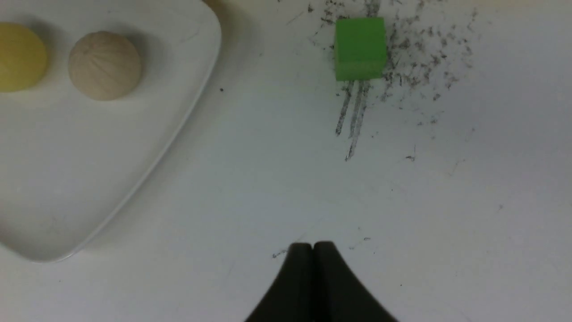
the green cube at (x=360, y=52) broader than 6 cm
no
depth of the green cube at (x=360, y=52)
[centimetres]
30.4
